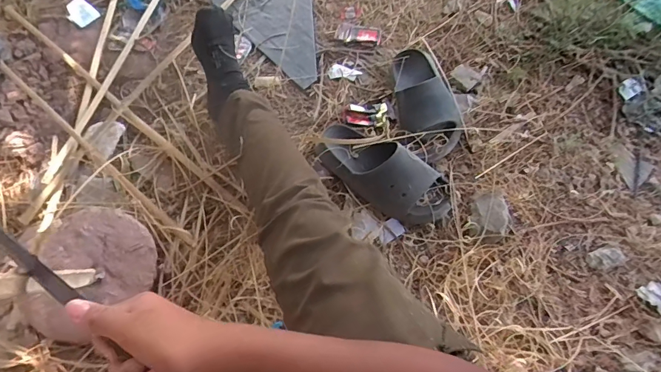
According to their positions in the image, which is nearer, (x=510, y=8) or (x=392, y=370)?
(x=392, y=370)

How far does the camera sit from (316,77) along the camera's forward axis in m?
0.966

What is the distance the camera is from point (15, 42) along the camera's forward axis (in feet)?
3.165

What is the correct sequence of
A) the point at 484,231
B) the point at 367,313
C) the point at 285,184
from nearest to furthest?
1. the point at 367,313
2. the point at 285,184
3. the point at 484,231

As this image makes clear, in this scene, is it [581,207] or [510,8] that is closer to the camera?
[581,207]

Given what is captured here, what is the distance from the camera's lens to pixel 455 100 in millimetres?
873

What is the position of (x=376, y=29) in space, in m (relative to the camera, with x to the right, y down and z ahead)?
(0.108, -0.367, 0.998)

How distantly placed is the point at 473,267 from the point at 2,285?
0.673 m

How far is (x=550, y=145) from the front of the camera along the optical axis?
2.774 feet

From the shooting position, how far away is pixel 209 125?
3.026 ft

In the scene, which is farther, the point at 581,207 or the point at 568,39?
the point at 568,39

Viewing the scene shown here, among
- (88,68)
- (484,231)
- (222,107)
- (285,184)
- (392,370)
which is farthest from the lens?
(88,68)

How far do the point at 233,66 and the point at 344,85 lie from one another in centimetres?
24.8

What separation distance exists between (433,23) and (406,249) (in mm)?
545

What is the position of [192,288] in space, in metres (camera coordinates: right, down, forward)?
(-0.241, 0.179, 0.746)

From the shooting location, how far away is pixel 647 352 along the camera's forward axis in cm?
68.2

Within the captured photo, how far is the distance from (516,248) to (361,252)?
0.347 meters

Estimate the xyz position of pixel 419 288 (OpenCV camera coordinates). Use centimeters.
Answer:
(16.2, 18.6, 77.1)

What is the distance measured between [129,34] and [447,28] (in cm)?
74.6

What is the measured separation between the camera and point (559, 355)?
687 millimetres

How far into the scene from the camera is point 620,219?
0.784 meters

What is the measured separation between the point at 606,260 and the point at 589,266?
28 millimetres

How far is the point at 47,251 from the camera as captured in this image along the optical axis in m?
0.684
